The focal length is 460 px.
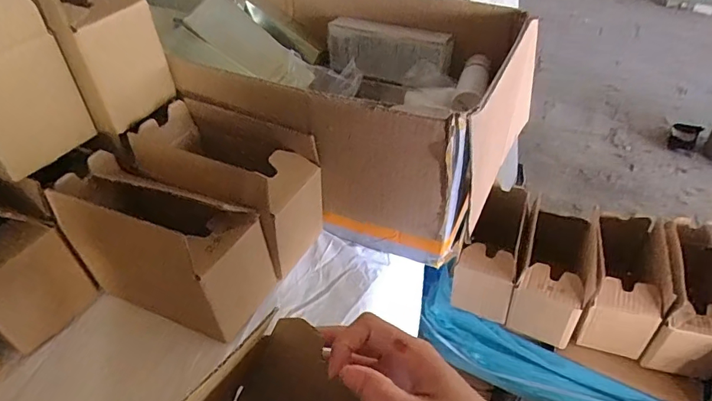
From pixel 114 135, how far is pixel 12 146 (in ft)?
0.308

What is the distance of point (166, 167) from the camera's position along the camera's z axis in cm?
47.9

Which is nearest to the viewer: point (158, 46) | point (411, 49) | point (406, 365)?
point (406, 365)

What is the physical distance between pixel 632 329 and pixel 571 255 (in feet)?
0.459

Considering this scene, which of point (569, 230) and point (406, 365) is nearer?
point (406, 365)

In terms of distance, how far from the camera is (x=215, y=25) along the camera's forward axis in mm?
654

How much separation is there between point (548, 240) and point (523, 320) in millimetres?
140

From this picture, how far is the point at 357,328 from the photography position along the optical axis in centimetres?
29.4

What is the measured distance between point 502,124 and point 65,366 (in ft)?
2.070

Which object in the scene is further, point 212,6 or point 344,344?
point 212,6

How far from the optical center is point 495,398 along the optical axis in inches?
36.77

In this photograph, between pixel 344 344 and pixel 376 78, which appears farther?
pixel 376 78

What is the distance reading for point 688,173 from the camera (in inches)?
71.49

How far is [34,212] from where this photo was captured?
45.8cm

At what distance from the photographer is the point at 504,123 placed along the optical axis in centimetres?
68.9

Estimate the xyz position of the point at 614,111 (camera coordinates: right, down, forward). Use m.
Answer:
(1.241, -0.427, 2.202)

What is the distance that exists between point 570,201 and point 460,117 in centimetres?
134.9

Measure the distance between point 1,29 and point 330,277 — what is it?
0.402m

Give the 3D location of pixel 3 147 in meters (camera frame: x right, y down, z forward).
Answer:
(-0.319, -0.048, 0.415)

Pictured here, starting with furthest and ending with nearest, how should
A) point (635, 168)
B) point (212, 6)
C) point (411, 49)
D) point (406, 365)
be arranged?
1. point (635, 168)
2. point (411, 49)
3. point (212, 6)
4. point (406, 365)

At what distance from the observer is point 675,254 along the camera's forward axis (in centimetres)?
71.3

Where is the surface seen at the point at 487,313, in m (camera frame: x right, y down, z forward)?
(0.224, 0.191, 0.777)

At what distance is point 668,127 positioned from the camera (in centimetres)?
207.4
